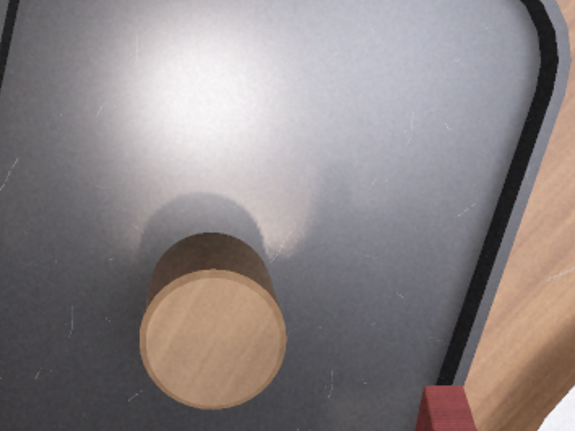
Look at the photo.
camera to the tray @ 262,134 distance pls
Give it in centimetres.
18.8 centimetres
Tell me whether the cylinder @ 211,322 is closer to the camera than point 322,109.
yep
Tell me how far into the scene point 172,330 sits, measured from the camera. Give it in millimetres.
156 millimetres
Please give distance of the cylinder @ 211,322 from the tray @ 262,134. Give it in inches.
2.0 inches
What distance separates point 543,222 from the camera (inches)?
7.9 inches
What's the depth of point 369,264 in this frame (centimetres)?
19.6 centimetres
